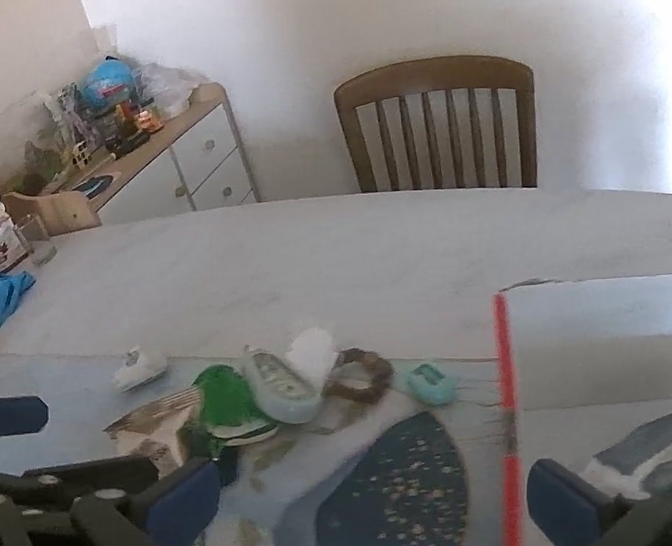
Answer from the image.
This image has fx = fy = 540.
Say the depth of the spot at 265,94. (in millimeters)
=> 1351 mm
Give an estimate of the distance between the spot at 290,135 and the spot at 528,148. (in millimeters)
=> 608 mm
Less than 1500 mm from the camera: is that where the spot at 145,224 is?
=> yes
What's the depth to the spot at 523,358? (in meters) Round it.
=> 0.33 m
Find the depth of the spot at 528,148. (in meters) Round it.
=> 1.15 m
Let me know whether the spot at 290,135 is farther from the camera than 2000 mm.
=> no
